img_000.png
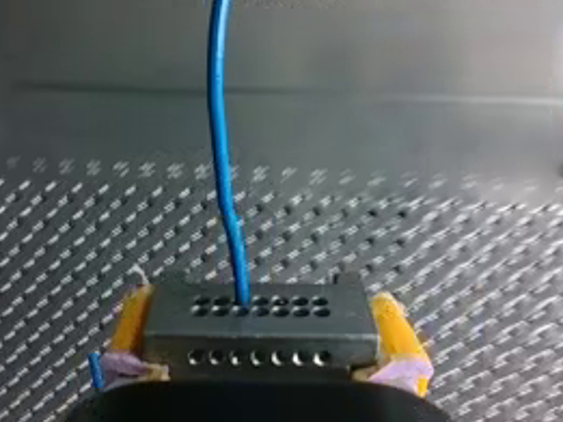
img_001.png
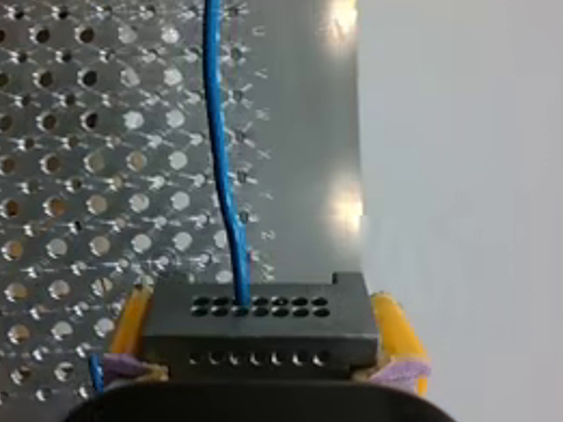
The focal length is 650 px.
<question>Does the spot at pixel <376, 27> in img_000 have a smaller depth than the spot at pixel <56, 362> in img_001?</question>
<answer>Nope</answer>
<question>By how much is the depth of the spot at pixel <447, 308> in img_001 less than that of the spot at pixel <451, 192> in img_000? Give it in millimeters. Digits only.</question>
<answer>81</answer>
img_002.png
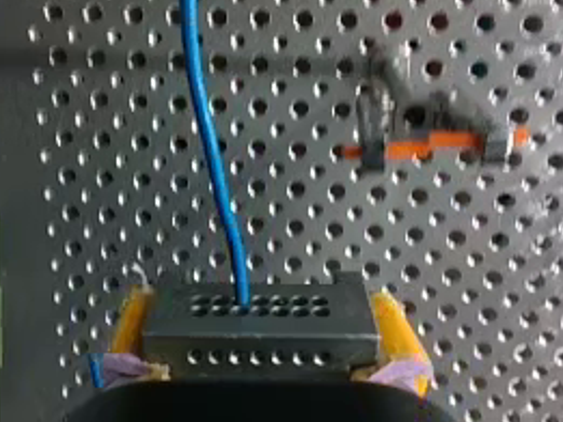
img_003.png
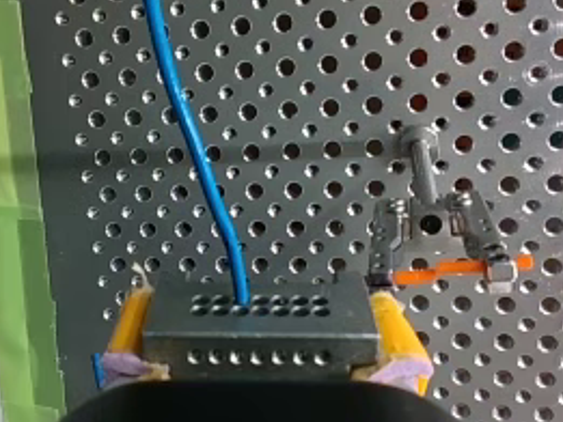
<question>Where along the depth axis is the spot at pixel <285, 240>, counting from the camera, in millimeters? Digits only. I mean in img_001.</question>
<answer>325</answer>
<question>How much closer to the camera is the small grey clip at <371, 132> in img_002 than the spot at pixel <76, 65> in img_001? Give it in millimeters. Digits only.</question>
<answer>147</answer>
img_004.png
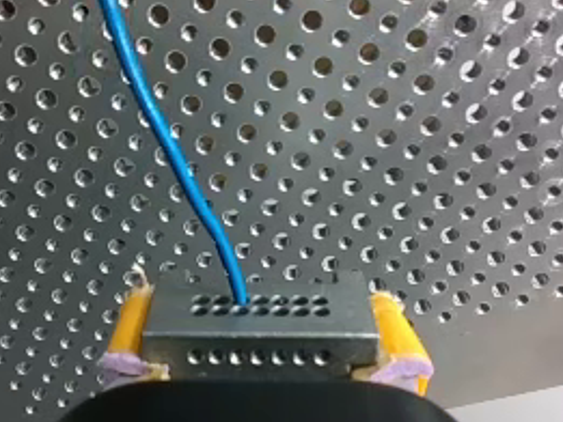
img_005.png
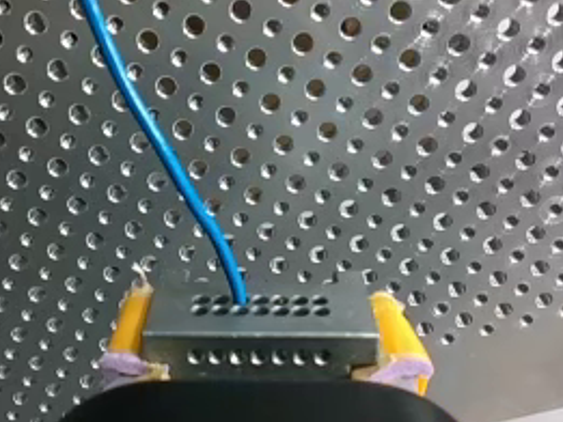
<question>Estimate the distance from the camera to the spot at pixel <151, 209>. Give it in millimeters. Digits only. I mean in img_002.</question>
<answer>338</answer>
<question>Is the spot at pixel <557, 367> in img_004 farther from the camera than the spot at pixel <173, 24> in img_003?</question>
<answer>Yep</answer>
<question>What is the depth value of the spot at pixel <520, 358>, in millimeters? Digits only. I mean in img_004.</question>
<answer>366</answer>
